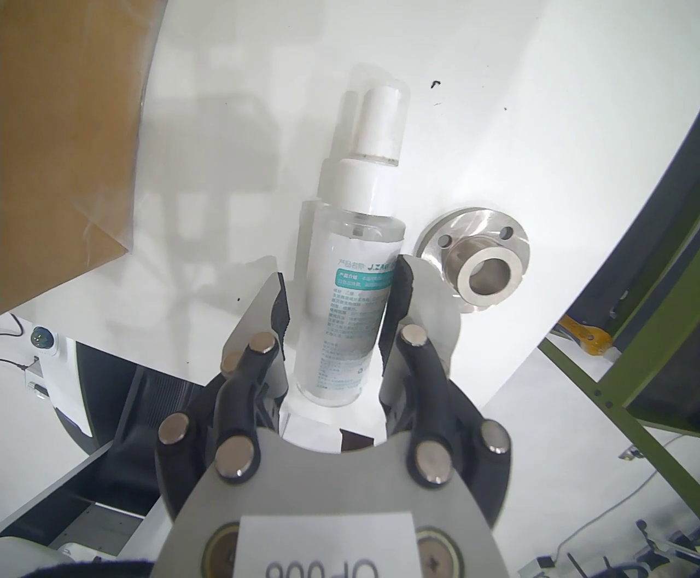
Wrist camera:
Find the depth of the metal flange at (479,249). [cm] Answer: About 11 cm
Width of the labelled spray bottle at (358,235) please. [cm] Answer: About 4 cm
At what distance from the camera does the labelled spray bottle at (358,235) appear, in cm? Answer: About 10 cm
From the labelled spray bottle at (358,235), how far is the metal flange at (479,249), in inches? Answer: About 2 in
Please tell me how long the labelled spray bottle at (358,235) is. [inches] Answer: About 5 in
